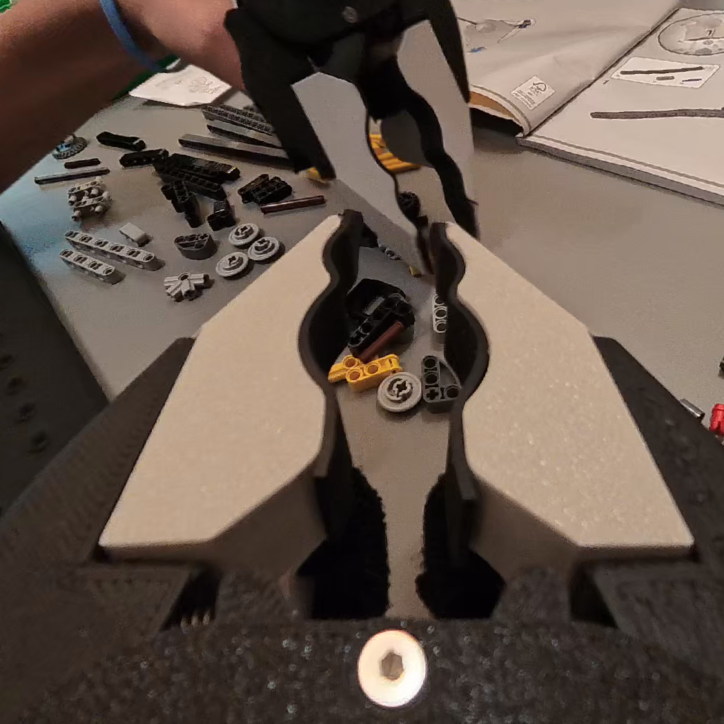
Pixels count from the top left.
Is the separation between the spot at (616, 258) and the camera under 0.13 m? No
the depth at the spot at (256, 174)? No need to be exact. Approx. 0.37 m
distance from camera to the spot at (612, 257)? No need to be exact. Approx. 0.24 m
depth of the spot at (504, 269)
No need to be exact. Approx. 0.11 m
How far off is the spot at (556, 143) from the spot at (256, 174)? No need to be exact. Approx. 0.20 m
